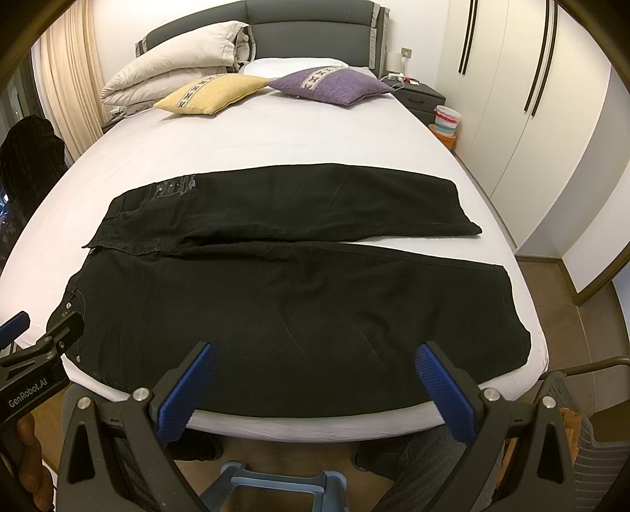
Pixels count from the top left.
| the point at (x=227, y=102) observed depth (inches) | 28.9 |
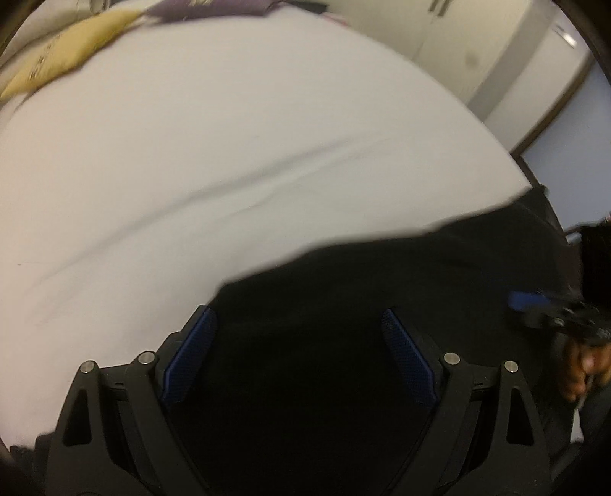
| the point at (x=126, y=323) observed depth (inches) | 5.3 |
